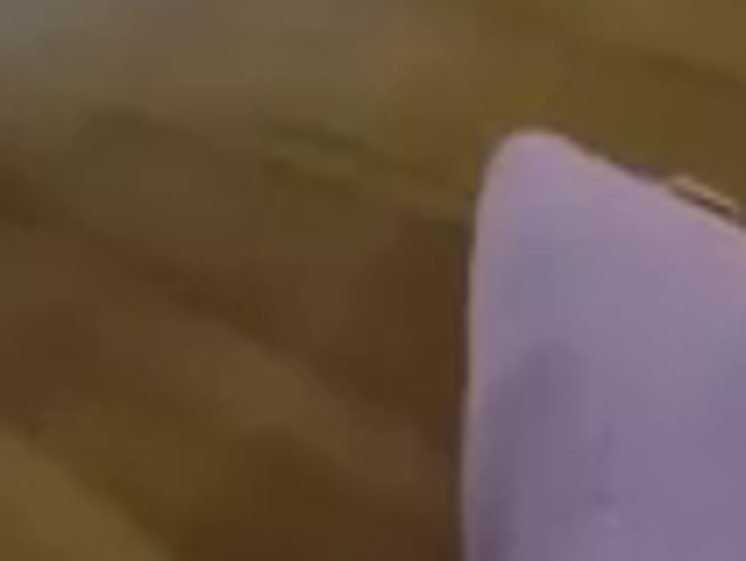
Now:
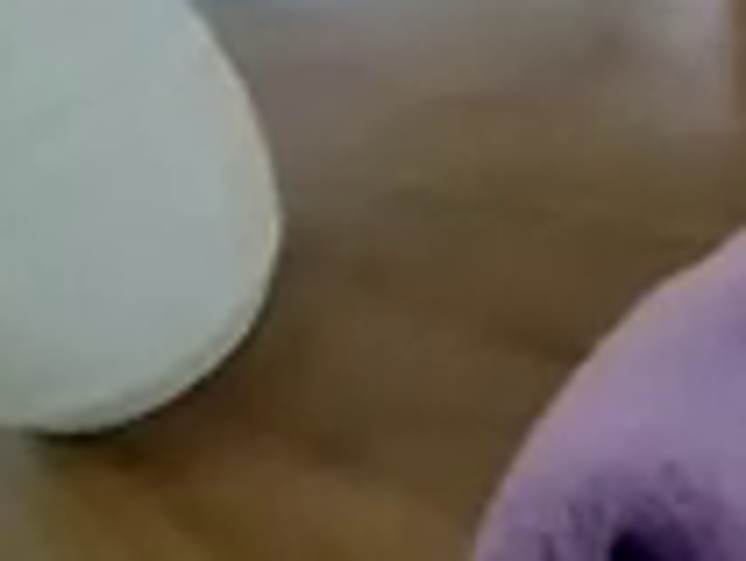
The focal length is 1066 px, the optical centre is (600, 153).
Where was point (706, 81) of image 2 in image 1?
[406, 2]
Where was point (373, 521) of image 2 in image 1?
out of view
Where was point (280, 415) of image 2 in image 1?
out of view
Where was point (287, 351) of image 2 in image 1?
out of view
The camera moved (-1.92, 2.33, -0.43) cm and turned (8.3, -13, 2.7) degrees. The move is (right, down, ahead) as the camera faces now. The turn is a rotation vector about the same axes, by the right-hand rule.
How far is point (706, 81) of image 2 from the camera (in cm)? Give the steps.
Same point in image 1: (406, 2)
Lens distortion: small
With the camera's turn undone = (406, 2) rotated by (-8.3, 13, -2.7) degrees = (648, 163)
Disparity in y = 163 - 81 = 82 px
Pixels from centre = 163 - 153 = 10 px
Depth = (focal length * move down - pixels from centre * move ahead) / disparity = (1066 * 2.33 - 10 * (-0.43)) / 82 = (2483.78 - (-4.3)) / 82 = 2488.08 / 82 = 30.3 cm
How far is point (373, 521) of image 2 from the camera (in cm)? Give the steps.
Same point in image 1: out of view, so can't triangulate
Depth by eye ≈ 19.7 cm
